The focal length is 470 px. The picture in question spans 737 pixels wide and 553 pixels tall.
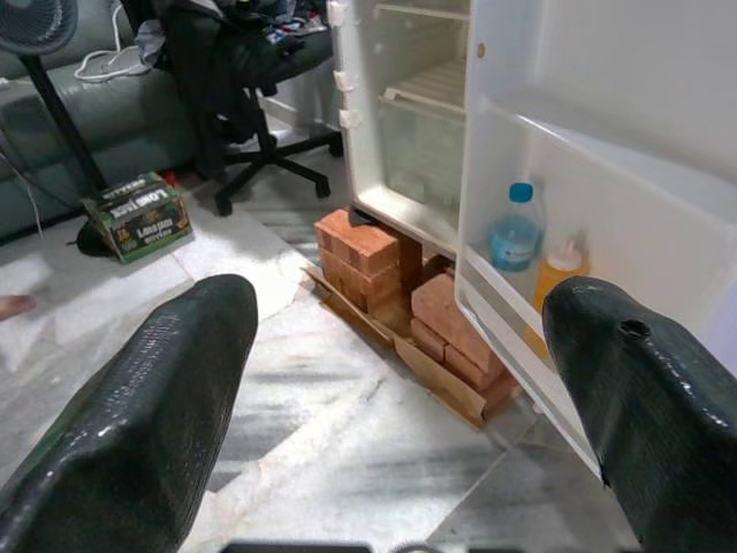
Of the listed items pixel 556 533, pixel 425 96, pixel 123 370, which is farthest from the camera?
pixel 425 96

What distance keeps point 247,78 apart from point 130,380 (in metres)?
1.297

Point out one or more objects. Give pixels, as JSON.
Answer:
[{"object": "orange bottle", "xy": [555, 273]}, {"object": "blue-capped water bottle", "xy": [513, 228]}]

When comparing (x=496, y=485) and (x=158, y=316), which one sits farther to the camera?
(x=496, y=485)

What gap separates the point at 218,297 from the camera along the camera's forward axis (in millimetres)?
84

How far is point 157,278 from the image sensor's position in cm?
130.1

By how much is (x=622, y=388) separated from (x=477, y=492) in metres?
0.824

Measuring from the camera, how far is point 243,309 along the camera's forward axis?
0.093 m

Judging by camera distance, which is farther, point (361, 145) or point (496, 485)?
point (361, 145)

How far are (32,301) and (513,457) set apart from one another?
1.288m

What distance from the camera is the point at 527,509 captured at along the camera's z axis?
2.539 ft

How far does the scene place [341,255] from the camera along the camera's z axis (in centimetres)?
107.3

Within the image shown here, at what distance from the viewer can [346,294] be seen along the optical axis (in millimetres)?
1145

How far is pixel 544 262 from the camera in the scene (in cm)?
57.1

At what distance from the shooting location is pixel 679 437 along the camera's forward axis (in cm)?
6.2

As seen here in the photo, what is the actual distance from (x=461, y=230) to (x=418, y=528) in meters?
0.492

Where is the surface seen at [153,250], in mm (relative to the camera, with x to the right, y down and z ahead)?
(-653, -73, 1391)

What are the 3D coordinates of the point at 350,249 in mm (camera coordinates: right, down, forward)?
(-49, -57, 1033)
